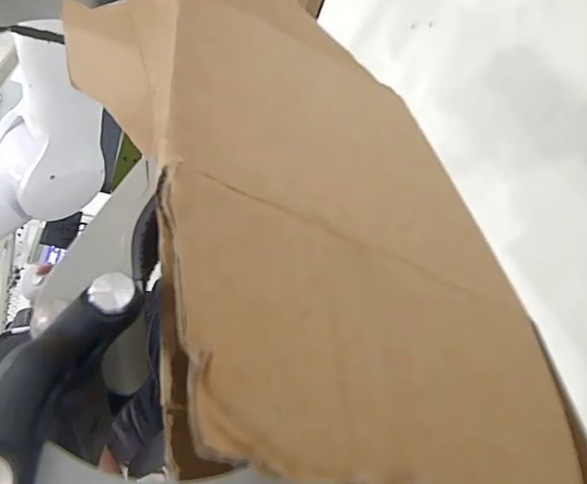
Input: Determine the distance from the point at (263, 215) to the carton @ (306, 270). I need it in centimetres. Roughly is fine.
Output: 1cm
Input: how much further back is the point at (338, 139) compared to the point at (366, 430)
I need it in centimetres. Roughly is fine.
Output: 3cm
